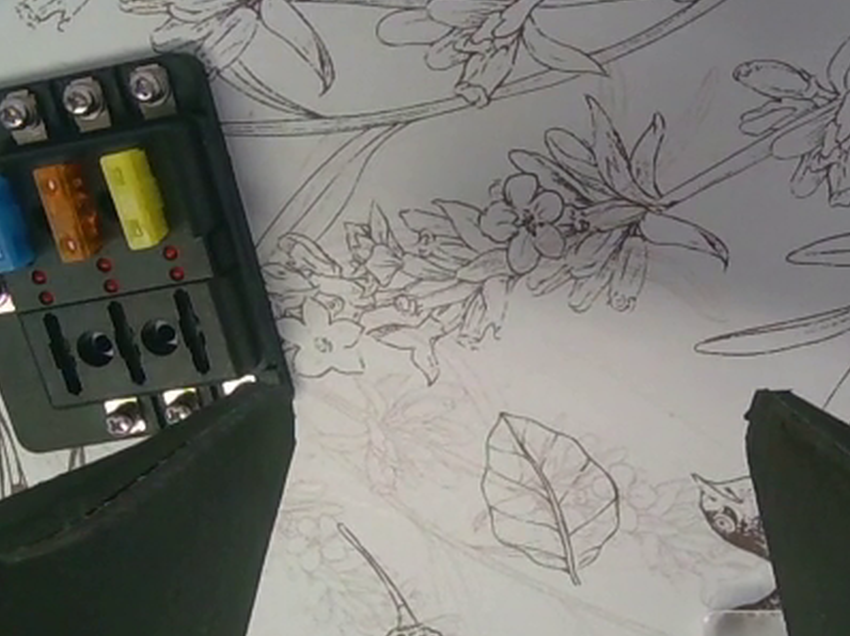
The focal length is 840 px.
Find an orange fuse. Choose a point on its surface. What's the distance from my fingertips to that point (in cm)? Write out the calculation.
Where the fingertips would meet: at (500, 407), depth ~ 14.9 cm
Orange fuse: at (71, 214), depth ~ 16.6 cm
Ahead = object depth - fingertip depth = 16.6 - 14.9 = 1.7 cm
Right of the fingertips ~ -8.6 cm
Down from the fingertips ~ -3.6 cm
Distance = sqrt(ahead**2 + right**2 + down**2) = sqrt(1.7**2 + (-8.6)**2 + (-3.6)**2) = 9.5 cm
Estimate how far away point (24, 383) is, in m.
0.201
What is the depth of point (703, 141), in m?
0.185
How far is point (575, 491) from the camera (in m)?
0.210
